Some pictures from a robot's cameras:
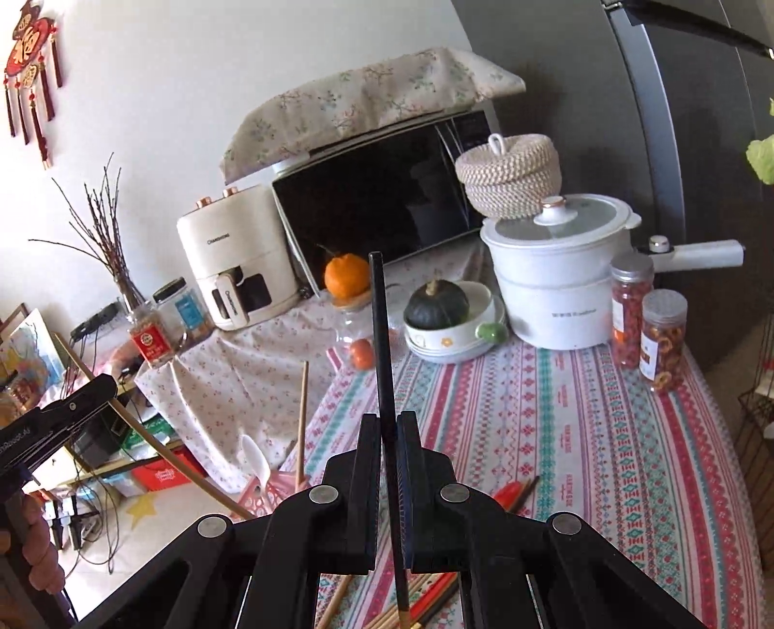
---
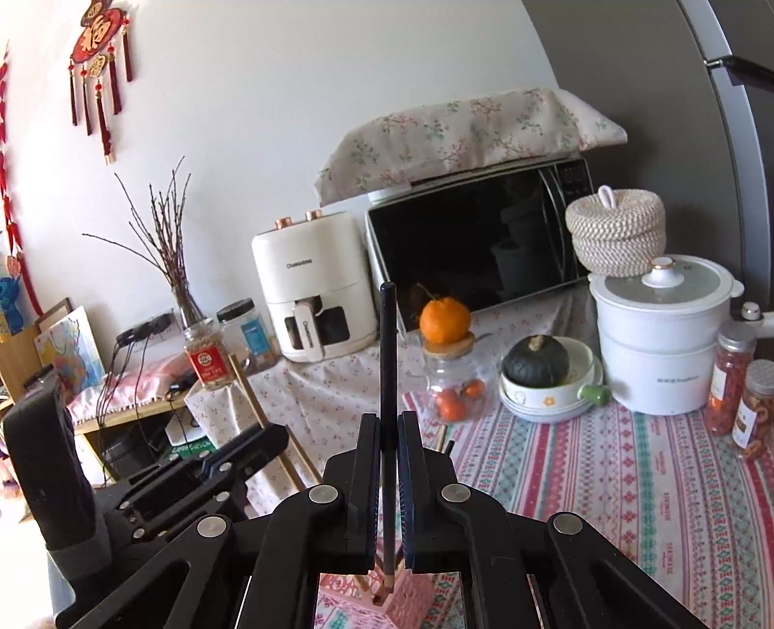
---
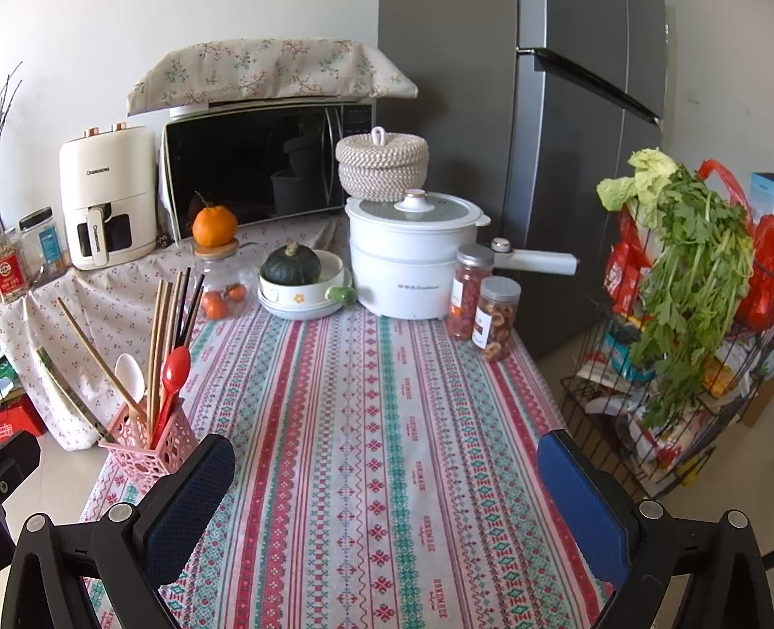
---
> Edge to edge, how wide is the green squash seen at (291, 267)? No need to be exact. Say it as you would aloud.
Four inches.
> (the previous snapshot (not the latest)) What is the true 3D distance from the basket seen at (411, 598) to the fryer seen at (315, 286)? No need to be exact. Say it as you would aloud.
Twenty-three inches.
